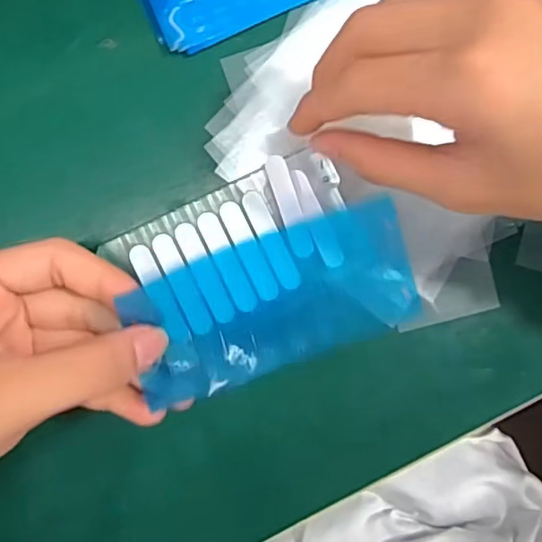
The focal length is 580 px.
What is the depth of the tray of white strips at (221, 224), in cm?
28.1
